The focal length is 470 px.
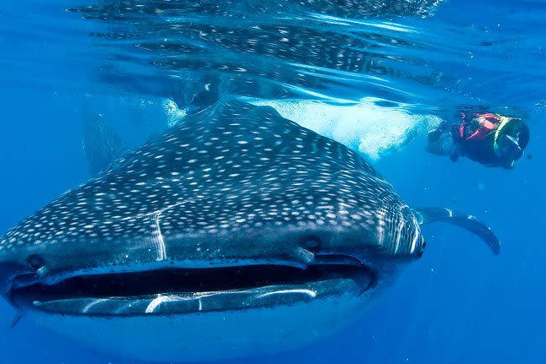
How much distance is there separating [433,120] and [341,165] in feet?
58.7

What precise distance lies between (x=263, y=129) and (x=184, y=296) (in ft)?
10.3

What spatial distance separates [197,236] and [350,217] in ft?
3.20

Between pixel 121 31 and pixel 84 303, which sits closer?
pixel 84 303

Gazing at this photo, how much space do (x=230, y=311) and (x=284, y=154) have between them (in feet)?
7.39

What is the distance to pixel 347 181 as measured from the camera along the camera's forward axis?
3773 millimetres

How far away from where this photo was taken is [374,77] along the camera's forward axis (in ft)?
43.0

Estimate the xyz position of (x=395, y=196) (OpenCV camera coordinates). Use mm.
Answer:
(1069, 125, 4095)

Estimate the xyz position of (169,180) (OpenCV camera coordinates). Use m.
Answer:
(-0.88, -0.01, 3.98)

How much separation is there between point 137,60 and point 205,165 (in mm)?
10184

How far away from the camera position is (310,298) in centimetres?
272

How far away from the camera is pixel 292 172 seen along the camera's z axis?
12.6 ft

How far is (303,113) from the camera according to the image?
1942 cm

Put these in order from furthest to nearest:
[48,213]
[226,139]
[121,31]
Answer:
[121,31] → [226,139] → [48,213]

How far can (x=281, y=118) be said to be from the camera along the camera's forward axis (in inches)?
253

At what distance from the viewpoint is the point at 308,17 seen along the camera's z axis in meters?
8.64

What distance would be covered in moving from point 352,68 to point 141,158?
874 cm

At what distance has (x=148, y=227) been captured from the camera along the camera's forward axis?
274 cm

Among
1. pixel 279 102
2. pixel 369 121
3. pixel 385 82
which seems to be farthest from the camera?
pixel 369 121

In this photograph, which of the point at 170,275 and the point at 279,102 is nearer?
the point at 170,275

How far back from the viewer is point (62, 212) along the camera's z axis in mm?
3305

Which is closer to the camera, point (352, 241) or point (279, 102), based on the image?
point (352, 241)

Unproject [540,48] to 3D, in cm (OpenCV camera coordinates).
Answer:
(581, -290, 1029)
